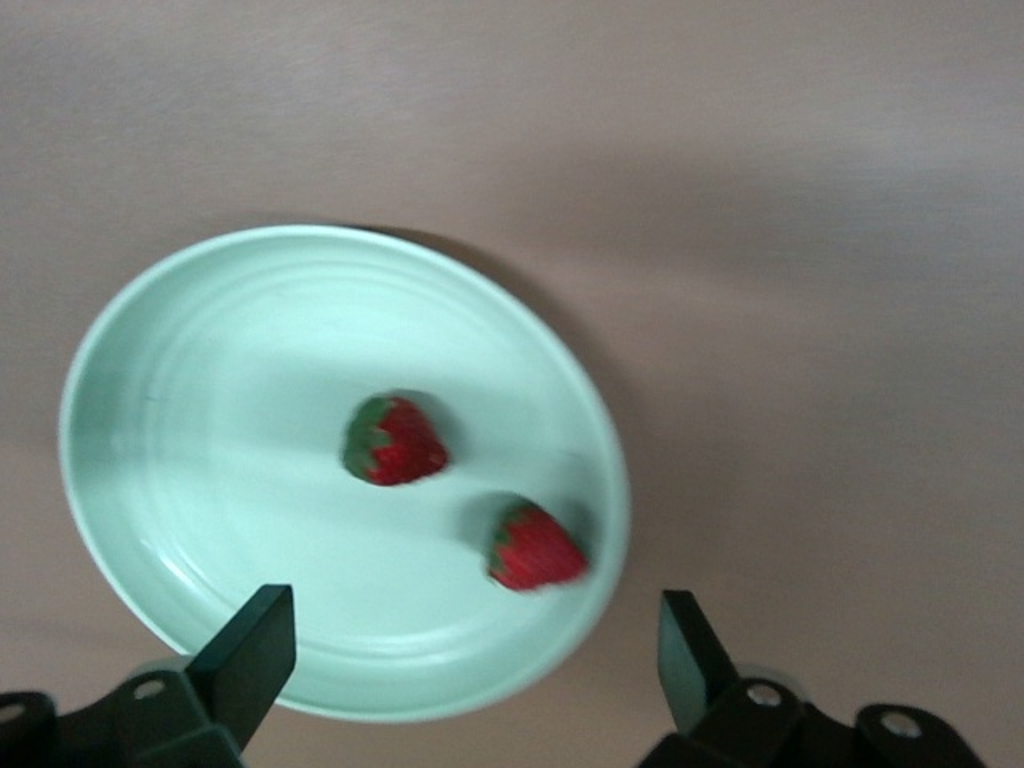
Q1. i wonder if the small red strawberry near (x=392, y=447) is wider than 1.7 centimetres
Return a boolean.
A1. True

